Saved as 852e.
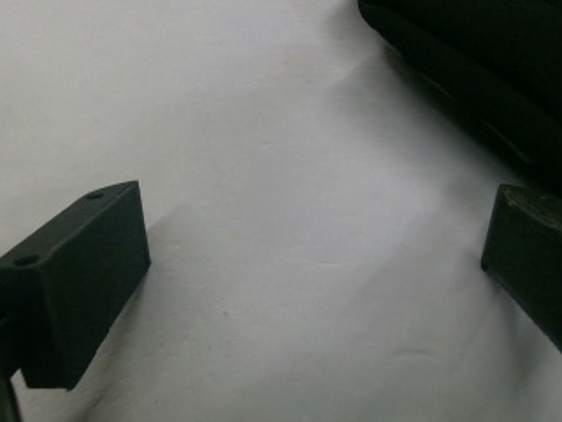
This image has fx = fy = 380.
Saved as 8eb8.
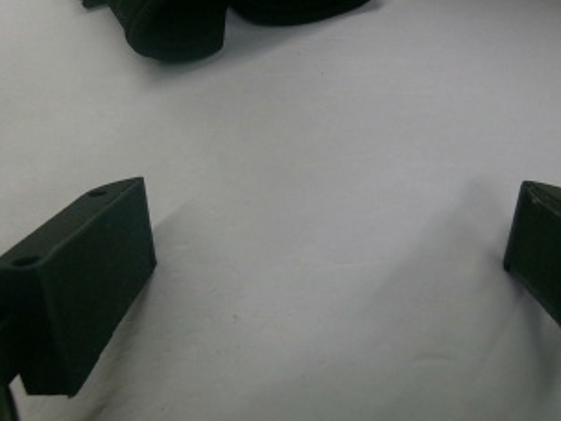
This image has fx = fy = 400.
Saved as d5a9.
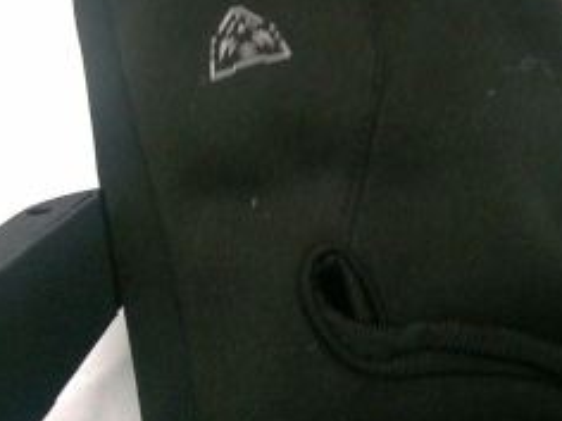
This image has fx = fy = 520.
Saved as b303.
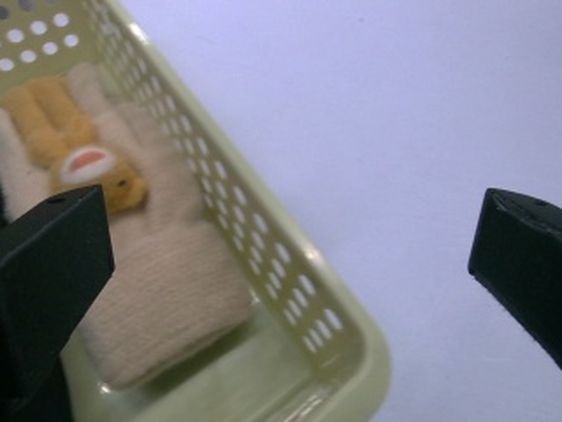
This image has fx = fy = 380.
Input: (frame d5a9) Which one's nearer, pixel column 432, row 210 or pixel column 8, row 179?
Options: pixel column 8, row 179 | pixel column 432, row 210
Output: pixel column 432, row 210
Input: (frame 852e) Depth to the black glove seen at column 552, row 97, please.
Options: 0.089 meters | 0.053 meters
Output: 0.089 meters
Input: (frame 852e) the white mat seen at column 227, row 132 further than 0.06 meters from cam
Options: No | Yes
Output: Yes
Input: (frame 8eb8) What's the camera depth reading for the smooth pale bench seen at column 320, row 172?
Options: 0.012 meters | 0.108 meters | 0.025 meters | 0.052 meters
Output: 0.108 meters
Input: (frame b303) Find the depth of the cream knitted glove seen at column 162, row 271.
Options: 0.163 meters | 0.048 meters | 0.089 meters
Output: 0.163 meters
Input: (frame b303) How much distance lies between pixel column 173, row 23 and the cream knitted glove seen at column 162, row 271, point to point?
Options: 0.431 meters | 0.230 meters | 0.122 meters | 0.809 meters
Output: 0.230 meters
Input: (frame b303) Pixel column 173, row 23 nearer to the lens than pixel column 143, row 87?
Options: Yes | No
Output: No
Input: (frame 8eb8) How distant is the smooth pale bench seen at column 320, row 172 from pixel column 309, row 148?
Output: 0.008 meters
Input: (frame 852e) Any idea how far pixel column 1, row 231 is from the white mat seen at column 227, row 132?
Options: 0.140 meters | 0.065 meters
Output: 0.065 meters
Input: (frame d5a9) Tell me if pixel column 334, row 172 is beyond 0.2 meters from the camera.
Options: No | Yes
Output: No
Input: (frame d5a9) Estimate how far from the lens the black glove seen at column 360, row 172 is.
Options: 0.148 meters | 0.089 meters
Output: 0.089 meters
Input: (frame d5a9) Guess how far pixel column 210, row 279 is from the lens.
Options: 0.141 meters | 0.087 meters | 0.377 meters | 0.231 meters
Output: 0.087 meters
